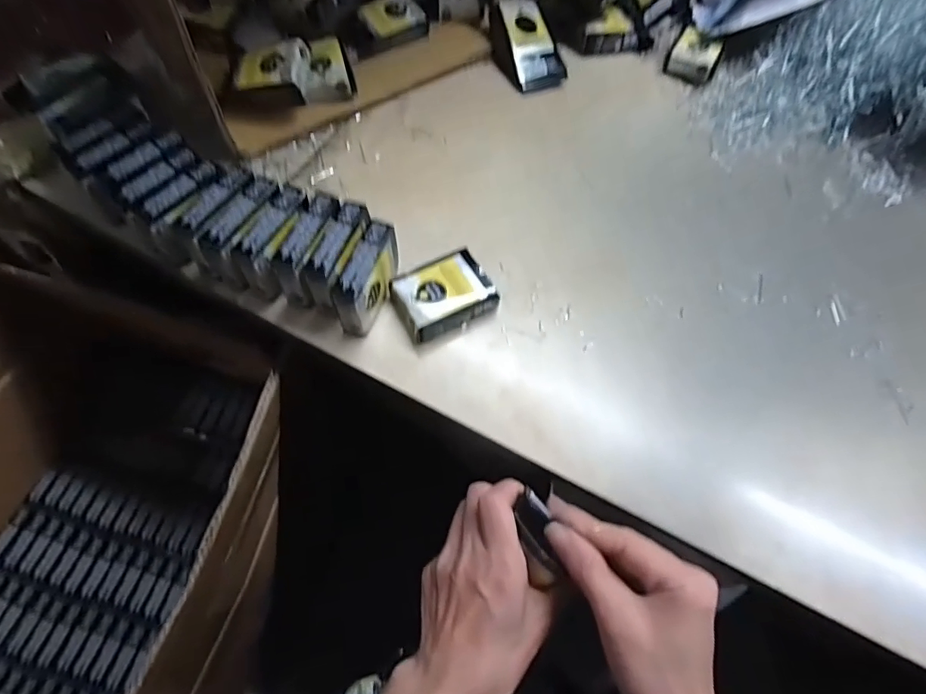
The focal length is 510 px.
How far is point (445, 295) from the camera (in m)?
0.394
